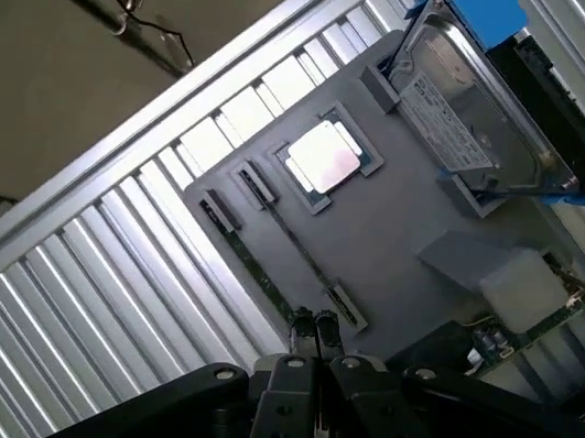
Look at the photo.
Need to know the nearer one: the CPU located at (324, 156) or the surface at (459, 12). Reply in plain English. The surface at (459, 12) is closer.
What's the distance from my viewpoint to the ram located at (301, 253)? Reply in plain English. Maybe 12.8 inches.
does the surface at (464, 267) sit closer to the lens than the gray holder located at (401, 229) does yep
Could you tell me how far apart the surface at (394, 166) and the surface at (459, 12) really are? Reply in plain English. Best guess: 6.3 inches.
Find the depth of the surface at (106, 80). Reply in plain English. The camera is 45.0 inches from the surface at (106, 80).
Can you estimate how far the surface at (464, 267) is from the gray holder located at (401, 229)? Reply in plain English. approx 3.8 inches
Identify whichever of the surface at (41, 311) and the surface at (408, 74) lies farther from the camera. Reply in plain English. That would be the surface at (41, 311).
